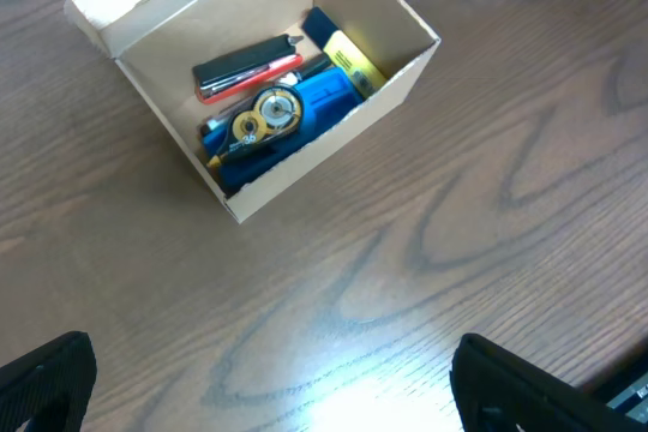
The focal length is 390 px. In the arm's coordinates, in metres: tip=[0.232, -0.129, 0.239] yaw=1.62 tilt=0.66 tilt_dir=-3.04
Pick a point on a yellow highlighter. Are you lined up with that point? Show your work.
Yellow highlighter: at (323, 31)
Going straight down, the gripper lands at: (277, 313)
Error right in the image ≈ 0.042 m
Error up in the image ≈ 0.258 m
Image right, in the arm's axes = (cos(yaw), sin(yaw)) = (cos(1.62), sin(1.62)) = (-0.049, 0.999)
Image up, in the arm's axes = (-sin(yaw), cos(yaw)) = (-0.999, -0.049)
Move = error right × image right + error up × image up = 0.042 × (-0.049, 0.999) + 0.258 × (-0.999, -0.049) = (-0.260, 0.029) m
Target = tip + move = (0.232, -0.129) + (-0.260, 0.029) = (-0.028, -0.100) m
Length of the move = √((-0.260)² + 0.029²) = 0.262 m
Lined up (within 0.02 m)? 0.262 ≥ 0.02, so no
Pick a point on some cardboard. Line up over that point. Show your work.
Cardboard: at (161, 36)
Going straight down, the gripper lands at: (277, 313)
Error right in the image ≈ -0.088 m
Error up in the image ≈ 0.208 m
Image right, in the arm's axes = (cos(yaw), sin(yaw)) = (cos(1.62), sin(1.62)) = (-0.049, 0.999)
Image up, in the arm's axes = (-sin(yaw), cos(yaw)) = (-0.999, -0.049)
Move = error right × image right + error up × image up = -0.088 × (-0.049, 0.999) + 0.208 × (-0.999, -0.049) = (-0.203, -0.098) m
Target = tip + move = (0.232, -0.129) + (-0.203, -0.098) = (0.029, -0.227) m
Length of the move = √((-0.203)² + (-0.098)²) = 0.225 m
Lined up before the move (within 0.02 m)? 0.225 ≥ 0.02, so no
